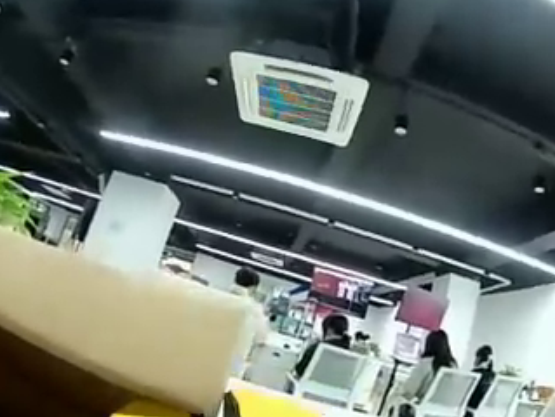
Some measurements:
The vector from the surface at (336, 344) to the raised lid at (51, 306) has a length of 2.88 meters.
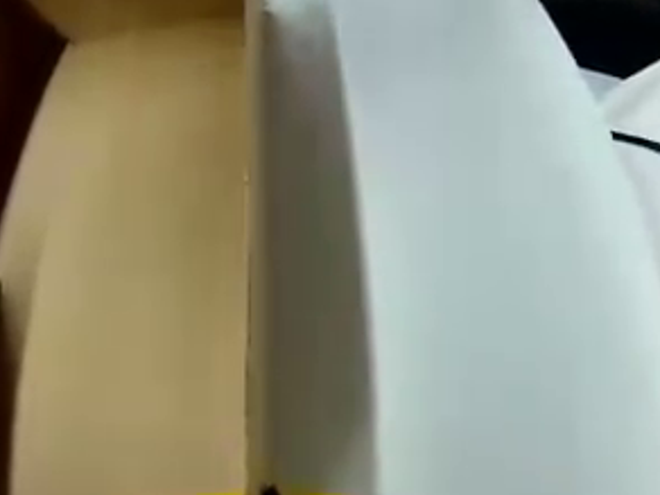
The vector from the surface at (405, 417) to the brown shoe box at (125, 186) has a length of 0.15 meters.
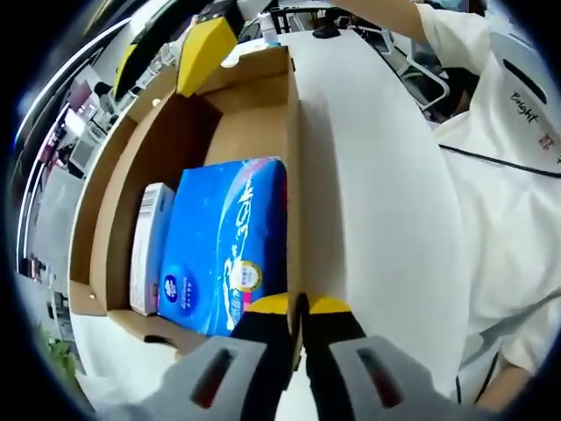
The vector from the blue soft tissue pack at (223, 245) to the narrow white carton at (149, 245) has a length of 0.08 meters.
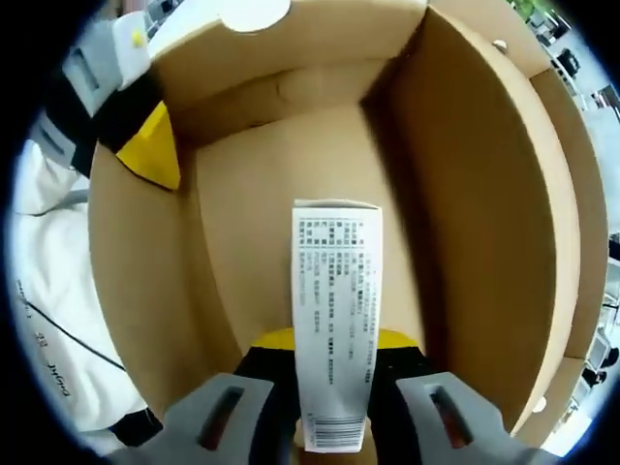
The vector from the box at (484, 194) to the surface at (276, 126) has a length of 0.13 meters.
